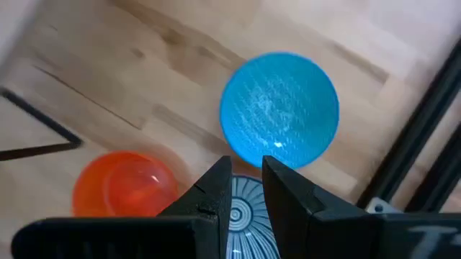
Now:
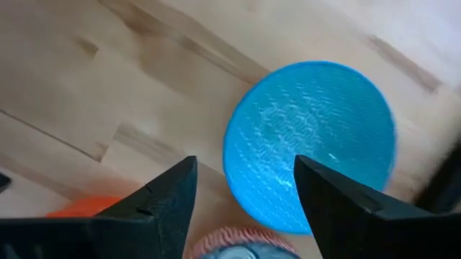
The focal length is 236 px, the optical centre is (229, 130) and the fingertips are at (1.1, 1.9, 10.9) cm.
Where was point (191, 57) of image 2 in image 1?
[205, 60]
